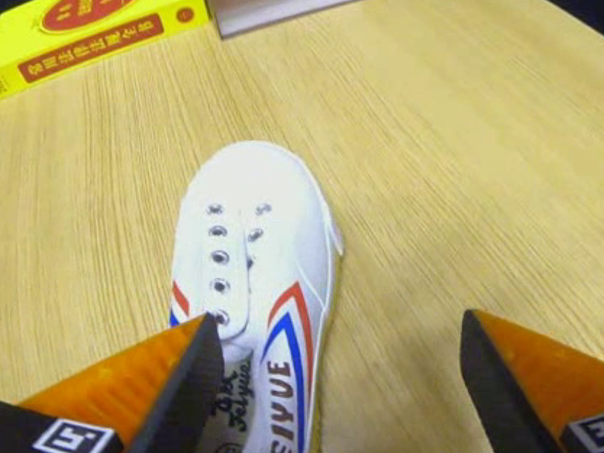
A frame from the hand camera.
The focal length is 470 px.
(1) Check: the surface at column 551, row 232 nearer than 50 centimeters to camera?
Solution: yes
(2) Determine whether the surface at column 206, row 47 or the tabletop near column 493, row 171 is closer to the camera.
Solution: tabletop near column 493, row 171
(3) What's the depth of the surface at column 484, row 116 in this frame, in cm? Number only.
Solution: 30.9
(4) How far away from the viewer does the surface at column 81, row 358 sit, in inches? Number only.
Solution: 9.4
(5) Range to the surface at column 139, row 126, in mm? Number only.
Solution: 355
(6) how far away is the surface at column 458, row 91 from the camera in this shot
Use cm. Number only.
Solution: 33.1
